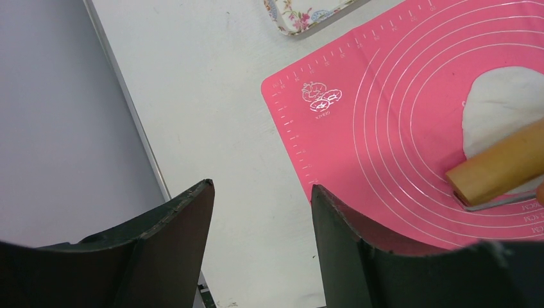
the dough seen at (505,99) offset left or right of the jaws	Right by 23.1 centimeters.
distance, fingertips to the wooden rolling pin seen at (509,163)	23.5 centimeters.
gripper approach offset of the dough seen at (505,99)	13.2 centimeters.
